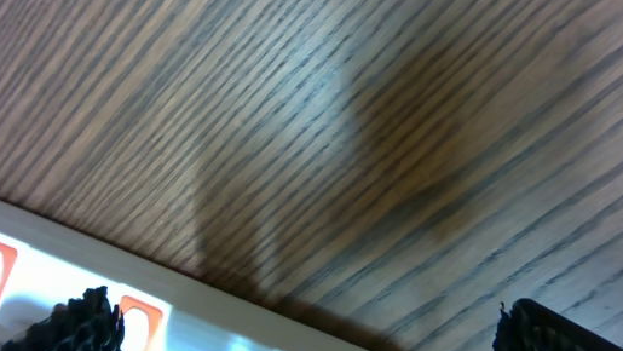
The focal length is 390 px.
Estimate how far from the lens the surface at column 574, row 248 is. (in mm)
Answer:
Approximately 115 mm.
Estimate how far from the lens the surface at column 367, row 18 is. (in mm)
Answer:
Approximately 112 mm.
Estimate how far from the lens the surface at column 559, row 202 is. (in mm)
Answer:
Approximately 113 mm.
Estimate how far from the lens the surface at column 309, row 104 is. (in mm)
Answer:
Approximately 121 mm.
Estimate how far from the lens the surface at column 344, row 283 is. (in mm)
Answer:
Approximately 132 mm.
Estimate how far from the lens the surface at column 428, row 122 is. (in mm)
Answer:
Approximately 115 mm.
